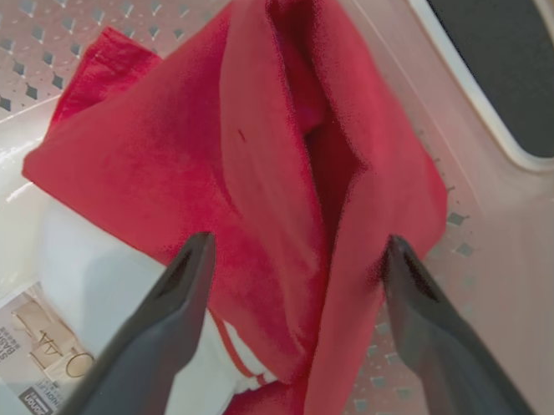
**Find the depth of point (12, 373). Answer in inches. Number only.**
7.4

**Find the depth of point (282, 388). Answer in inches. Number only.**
5.9

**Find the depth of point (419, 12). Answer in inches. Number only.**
5.2

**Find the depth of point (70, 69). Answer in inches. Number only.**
7.2

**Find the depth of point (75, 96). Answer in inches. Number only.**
7.1

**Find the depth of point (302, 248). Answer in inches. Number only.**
4.4

